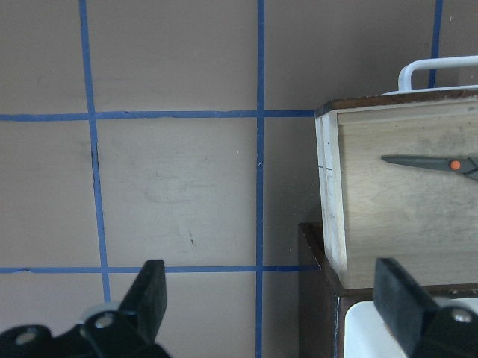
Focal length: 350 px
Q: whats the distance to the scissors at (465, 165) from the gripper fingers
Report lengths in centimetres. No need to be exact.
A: 33
